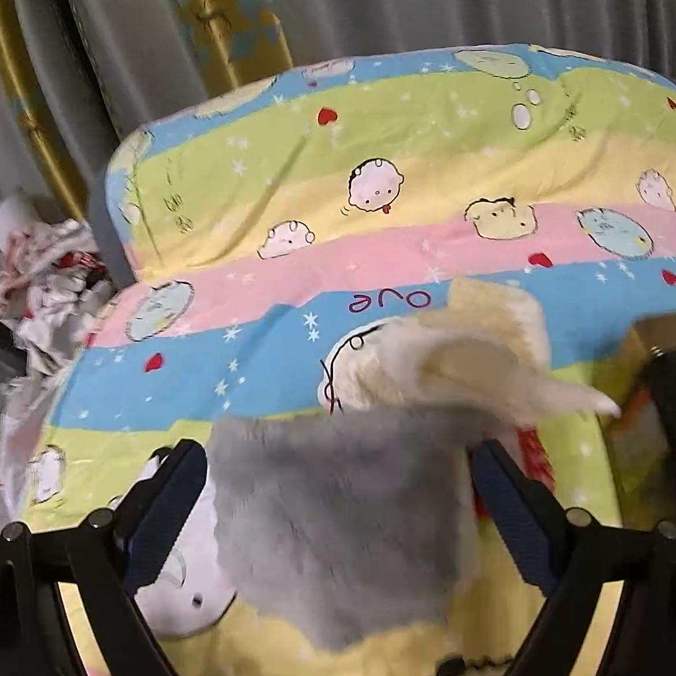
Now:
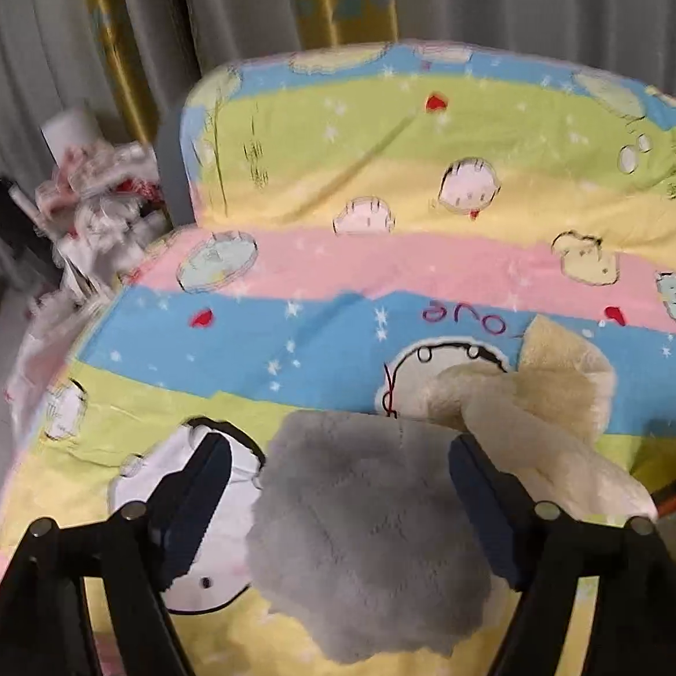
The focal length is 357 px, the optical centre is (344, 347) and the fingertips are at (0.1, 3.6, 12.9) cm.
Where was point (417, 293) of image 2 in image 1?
[341, 291]
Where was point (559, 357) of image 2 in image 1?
[485, 309]
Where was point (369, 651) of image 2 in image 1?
[359, 632]
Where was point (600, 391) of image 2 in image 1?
[534, 328]
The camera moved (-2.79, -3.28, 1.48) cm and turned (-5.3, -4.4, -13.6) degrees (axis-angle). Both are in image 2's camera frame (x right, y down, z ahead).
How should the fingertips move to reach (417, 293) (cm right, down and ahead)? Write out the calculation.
Same point in image 1: (341, 291)
Lens distortion: small
With the camera's turn undone = (341, 291) rotated by (5.3, 4.4, 13.6) degrees = (386, 261)
Disparity in y = 261 - 293 = -32 px
Pixels from centre = 261 - 347 = -86 px
Depth = (focal length * move down - pixels from centre * move ahead) / disparity = (357 * (-3.28) - (-86) * 1.48) / (-32) = (-1170.96 - (-127.28)) / (-32) = -1043.68 / (-32) = 32.6 cm
Right of the camera: about 6.8 cm
Down from the camera: about -5.0 cm
Offset = (right, down, depth) - fingertips = (6.8, -5.0, 32.6) - (0.1, 3.6, 12.9) = (6.7, -8.6, 19.7) cm
Would the fingertips close on that exact spot? no
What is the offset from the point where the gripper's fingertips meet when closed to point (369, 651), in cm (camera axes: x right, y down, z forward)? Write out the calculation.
Same point in image 1: (359, 632)
Lens distortion: too large to triangulate
Depth by eye: about 13.6 cm
Right of the camera: about 1.3 cm
Down from the camera: about 16.1 cm
Offset = (right, down, depth) - fingertips = (1.3, 16.1, 13.6) - (0.1, 3.6, 12.9) = (1.2, 12.5, 0.7) cm
Would the fingertips close on that exact spot? no
